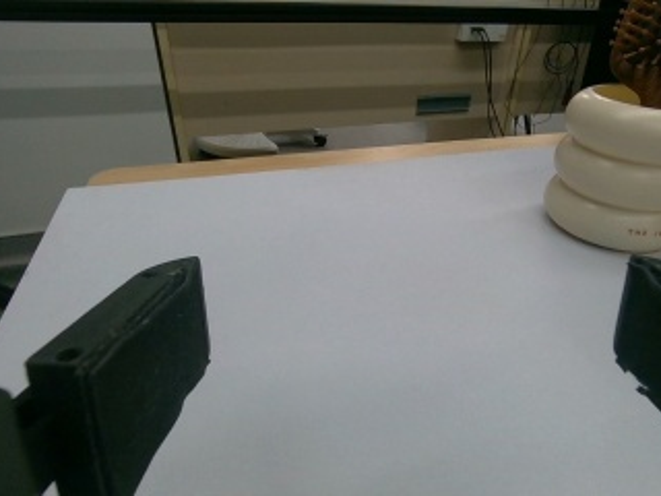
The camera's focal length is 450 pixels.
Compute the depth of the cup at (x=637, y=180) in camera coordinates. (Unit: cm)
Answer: 27.5 cm
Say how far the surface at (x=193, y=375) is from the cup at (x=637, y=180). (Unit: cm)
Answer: 30.0 cm
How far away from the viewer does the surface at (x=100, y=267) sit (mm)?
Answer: 292 mm
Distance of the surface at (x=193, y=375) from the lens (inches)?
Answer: 3.5 in
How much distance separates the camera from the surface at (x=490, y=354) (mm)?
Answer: 224 mm
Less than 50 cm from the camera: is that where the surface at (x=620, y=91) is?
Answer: Yes
